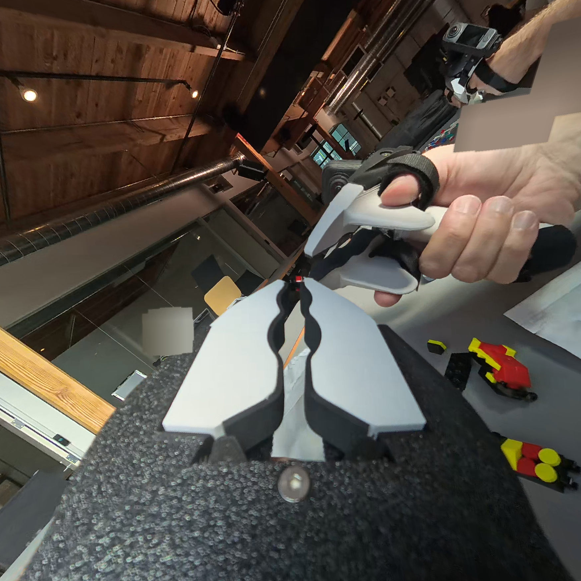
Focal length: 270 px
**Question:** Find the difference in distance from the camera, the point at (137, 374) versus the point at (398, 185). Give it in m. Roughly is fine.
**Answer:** Depth difference is 2.1 metres.

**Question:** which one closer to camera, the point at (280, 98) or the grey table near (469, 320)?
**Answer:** The nearer one is the grey table near (469, 320).

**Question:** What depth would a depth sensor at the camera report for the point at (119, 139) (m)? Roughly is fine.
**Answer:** Roughly 3.5 metres.

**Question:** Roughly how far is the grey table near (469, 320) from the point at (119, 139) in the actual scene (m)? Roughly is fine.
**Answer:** The distance is about 4.4 metres.

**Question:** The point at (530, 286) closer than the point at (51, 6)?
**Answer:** Yes

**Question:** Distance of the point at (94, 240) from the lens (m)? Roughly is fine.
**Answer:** Roughly 4.1 metres.

